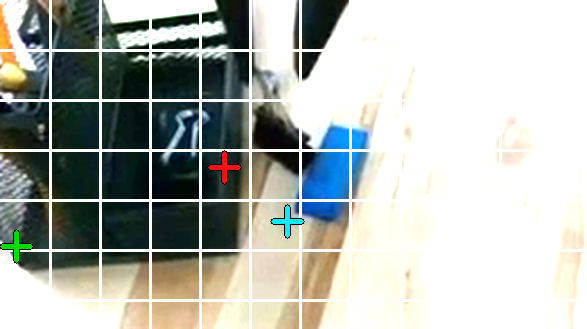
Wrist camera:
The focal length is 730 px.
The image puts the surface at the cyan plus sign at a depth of 34cm.
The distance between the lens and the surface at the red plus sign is 32cm.
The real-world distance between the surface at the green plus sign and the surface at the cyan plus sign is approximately 12cm.
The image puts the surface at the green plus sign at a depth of 33cm.
